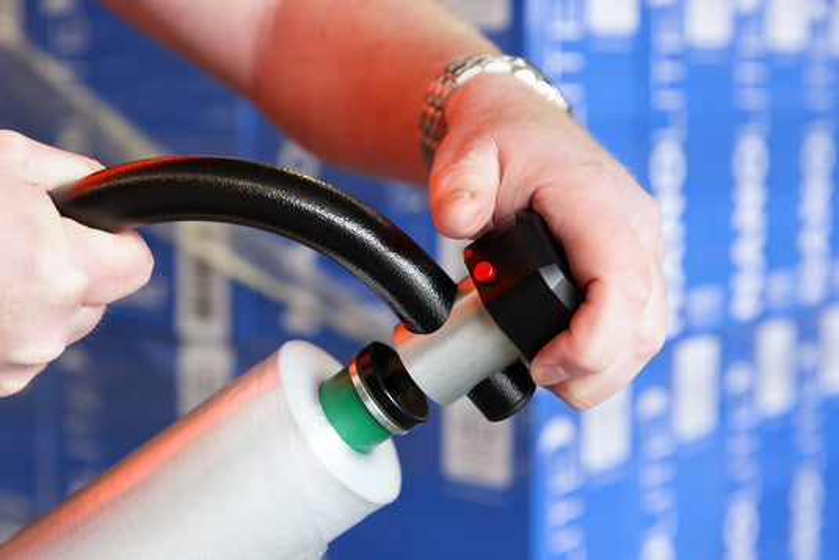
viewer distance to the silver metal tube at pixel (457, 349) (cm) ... 76.3
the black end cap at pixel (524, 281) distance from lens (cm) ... 73.7
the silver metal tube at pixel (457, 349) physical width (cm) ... 3.4
